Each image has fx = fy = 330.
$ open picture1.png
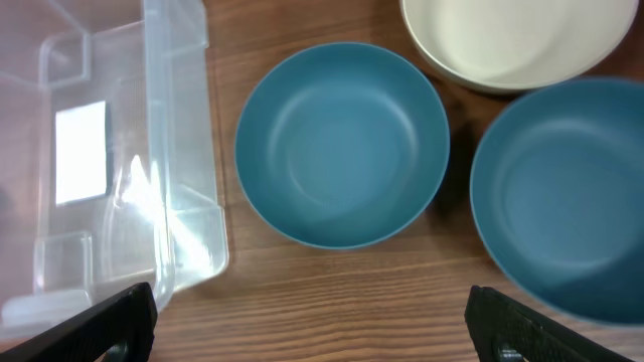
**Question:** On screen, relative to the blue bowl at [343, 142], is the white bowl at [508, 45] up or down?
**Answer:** up

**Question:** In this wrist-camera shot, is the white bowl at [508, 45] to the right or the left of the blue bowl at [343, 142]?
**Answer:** right

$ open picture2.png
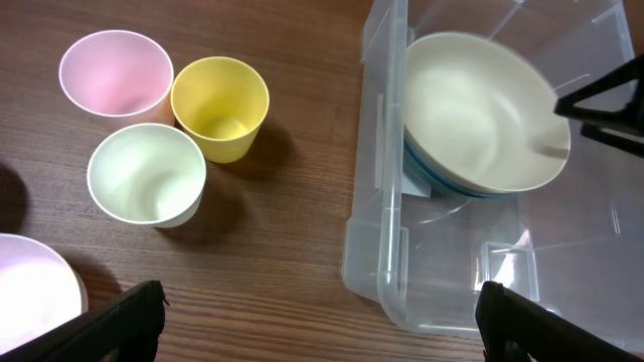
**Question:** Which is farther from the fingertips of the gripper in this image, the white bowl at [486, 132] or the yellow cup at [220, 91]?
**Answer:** the white bowl

